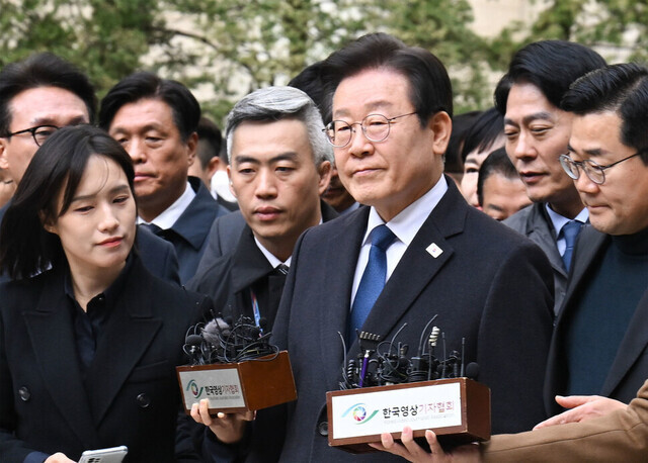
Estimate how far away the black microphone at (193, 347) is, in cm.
696.1
